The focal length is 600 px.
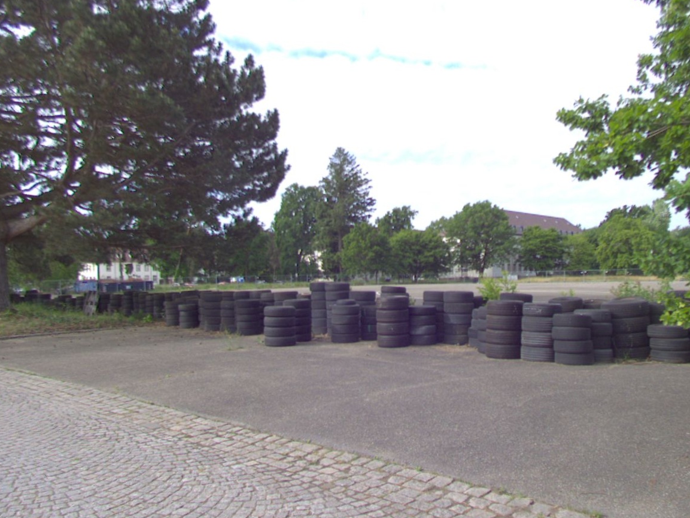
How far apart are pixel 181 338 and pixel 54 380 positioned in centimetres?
630

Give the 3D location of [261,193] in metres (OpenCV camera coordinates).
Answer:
(-2.96, -2.28, 21.82)

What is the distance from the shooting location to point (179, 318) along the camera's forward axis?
19509mm

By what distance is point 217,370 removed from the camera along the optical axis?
982 cm

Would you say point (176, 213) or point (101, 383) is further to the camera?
point (176, 213)

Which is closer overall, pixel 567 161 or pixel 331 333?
pixel 567 161

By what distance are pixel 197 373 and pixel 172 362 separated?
1.64 metres

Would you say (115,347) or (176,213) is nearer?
(115,347)

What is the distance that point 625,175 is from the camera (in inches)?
218

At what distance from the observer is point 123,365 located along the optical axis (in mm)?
10814

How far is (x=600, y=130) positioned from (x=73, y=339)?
15.3 m

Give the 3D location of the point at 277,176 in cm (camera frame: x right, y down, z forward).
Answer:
(-225, -271, 2067)

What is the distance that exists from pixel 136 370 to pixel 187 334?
7573 millimetres

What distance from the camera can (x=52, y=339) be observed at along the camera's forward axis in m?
17.2

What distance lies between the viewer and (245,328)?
628 inches

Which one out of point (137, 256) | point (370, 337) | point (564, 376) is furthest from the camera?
point (137, 256)

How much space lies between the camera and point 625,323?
985 cm

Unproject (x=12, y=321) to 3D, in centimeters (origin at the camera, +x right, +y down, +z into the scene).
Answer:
(-1051, 195, 1975)

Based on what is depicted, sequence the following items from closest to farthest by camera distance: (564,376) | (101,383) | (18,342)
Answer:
(564,376)
(101,383)
(18,342)

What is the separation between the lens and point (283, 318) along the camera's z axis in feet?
41.6

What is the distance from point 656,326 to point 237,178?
41.5 feet

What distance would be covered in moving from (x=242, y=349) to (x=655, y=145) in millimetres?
9145

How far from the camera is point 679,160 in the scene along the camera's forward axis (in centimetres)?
573
